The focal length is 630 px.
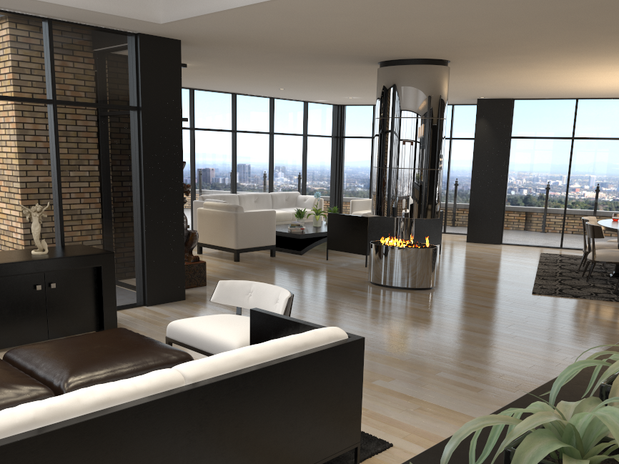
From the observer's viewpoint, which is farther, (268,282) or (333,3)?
(268,282)

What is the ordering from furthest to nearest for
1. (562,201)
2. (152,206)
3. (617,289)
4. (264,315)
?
(562,201) → (617,289) → (152,206) → (264,315)

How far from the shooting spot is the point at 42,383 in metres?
3.32

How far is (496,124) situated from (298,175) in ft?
13.9

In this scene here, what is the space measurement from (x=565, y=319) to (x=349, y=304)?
7.48 feet

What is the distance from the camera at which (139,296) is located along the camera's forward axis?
6.69 m

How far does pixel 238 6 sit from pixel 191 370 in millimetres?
3553

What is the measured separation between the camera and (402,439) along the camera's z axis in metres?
3.60

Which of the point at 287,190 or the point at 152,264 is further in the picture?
the point at 287,190

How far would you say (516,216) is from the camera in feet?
40.1

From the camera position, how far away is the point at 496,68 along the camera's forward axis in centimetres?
812

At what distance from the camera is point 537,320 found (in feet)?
21.2

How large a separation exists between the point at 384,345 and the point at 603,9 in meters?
3.12

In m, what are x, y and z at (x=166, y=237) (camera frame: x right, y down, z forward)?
(-1.52, 0.06, 6.76)

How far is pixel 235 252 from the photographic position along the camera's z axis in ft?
31.4

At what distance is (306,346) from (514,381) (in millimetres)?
2444

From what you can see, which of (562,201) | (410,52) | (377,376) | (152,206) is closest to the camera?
(377,376)

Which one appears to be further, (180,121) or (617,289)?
(617,289)

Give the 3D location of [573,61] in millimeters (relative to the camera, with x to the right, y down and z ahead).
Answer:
(3007, -1934, 7383)

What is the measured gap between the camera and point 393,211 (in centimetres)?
779

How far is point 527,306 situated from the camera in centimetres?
710

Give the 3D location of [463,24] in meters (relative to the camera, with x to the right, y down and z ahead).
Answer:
(1.31, -1.76, 5.56)

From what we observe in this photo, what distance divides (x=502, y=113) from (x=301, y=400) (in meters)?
10.4
